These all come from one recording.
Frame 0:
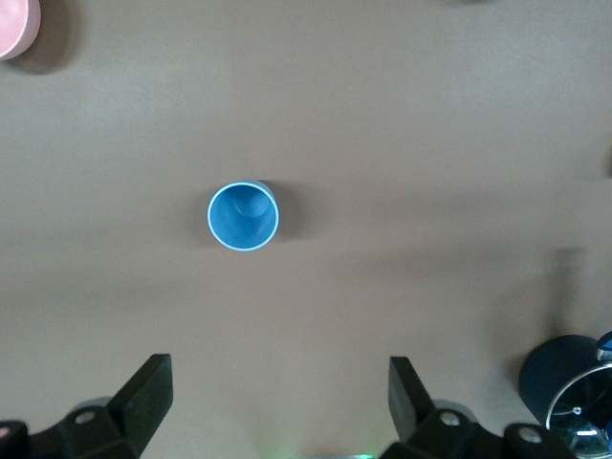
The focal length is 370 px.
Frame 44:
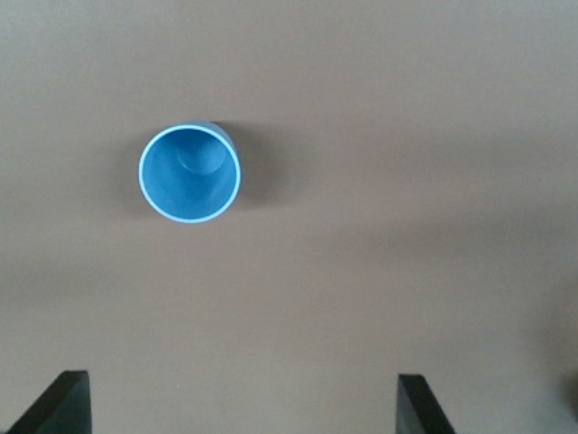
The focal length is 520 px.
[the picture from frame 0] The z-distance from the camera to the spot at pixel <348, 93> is 477 millimetres.
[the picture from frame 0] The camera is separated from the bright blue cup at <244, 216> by 512 millimetres.
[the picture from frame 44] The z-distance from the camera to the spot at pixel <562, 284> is 565 millimetres.
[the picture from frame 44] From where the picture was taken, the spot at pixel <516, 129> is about 509 millimetres away.
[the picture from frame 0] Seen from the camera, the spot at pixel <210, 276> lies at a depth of 541 millimetres.
